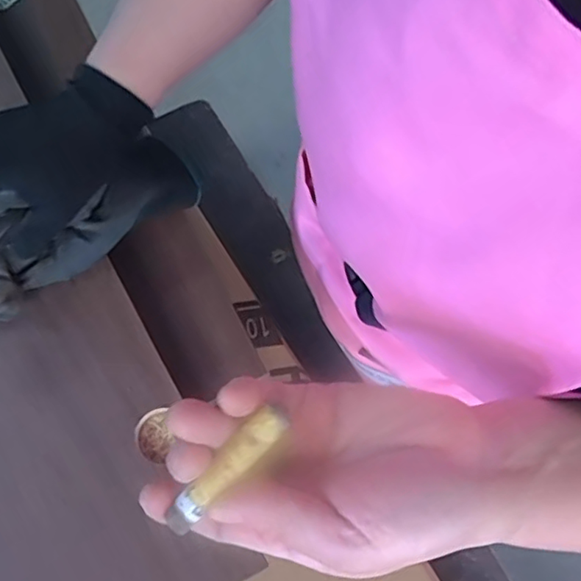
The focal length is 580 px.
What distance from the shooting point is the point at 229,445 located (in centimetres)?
22.5

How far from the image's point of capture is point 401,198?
0.257 m

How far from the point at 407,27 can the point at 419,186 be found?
0.058m

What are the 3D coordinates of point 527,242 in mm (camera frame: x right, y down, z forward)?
(85, -16, 223)

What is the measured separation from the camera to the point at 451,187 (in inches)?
9.27

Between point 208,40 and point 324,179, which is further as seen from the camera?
point 208,40

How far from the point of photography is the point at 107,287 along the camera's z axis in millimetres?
389

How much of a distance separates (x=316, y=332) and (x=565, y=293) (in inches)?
15.54

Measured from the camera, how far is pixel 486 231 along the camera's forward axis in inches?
9.16

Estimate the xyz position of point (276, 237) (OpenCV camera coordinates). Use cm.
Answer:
(-1.7, -5.3, 62.1)

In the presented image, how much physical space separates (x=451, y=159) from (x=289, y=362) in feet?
0.977

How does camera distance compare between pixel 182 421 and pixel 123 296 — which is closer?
pixel 182 421

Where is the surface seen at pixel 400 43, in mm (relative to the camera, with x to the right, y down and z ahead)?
(39, -88, 225)

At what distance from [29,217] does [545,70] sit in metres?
0.298

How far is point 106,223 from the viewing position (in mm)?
379

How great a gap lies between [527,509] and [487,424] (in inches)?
1.37

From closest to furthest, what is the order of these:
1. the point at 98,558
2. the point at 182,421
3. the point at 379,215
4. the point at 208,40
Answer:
the point at 182,421, the point at 379,215, the point at 98,558, the point at 208,40

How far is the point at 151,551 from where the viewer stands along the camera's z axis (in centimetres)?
33.2

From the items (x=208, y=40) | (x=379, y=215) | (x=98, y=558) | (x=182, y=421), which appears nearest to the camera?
(x=182, y=421)

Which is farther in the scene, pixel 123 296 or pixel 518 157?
pixel 123 296

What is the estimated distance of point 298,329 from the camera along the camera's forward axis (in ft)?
1.974

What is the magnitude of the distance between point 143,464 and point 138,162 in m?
0.201

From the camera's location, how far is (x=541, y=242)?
0.717ft
